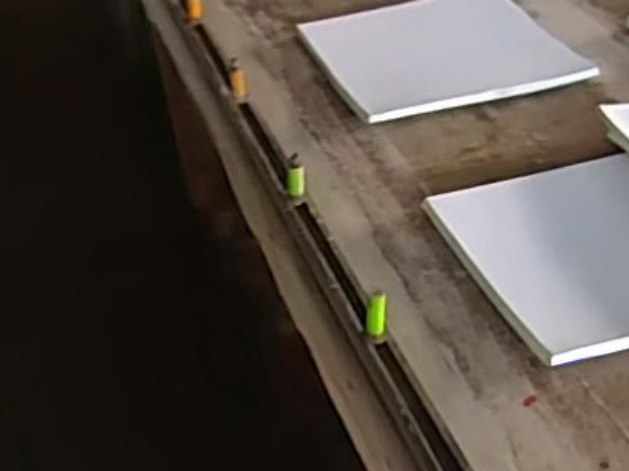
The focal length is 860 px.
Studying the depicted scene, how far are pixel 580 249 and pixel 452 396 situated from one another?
18.1 cm

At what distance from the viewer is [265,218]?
2.721 ft

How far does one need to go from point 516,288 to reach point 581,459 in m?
0.172

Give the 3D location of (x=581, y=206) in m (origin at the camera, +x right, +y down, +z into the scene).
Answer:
(0.227, -0.023, 0.781)

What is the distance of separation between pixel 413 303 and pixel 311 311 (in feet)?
0.289

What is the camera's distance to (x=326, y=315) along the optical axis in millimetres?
735

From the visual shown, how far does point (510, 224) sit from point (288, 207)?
198mm

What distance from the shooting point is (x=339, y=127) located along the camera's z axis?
3.129 ft

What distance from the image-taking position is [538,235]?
777mm

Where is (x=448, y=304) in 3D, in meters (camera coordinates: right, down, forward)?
(0.112, 0.061, 0.755)

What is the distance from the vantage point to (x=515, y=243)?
30.76 inches

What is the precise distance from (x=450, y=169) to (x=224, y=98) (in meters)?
0.253

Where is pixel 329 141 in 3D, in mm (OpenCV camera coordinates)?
(13, -98, 934)

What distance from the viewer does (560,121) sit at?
0.951 metres

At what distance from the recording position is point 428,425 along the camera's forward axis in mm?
620

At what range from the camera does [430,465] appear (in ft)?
1.970

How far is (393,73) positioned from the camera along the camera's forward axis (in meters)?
1.019
